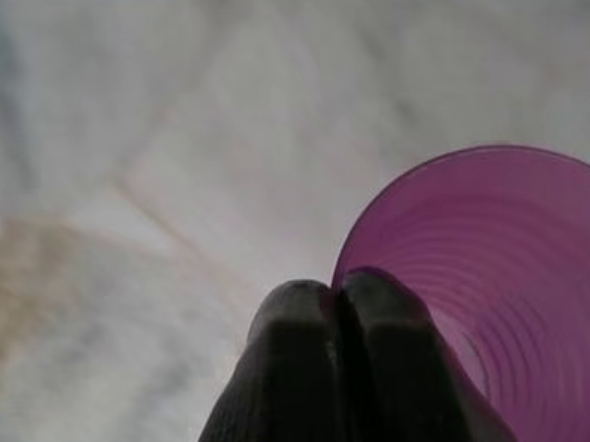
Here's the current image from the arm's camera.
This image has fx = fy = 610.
> Can you estimate how far the spot at (545, 99) is from the small translucent purple plastic cup at pixel (568, 350)? Answer in cm.
It comes to 54 cm.
> How far does the spot at (217, 351) sit from the spot at (35, 181)? Answer in cm.
The distance is about 35 cm.
> Given 20 cm, is the spot at (433, 351) nearer the camera than that? (yes/no)
yes
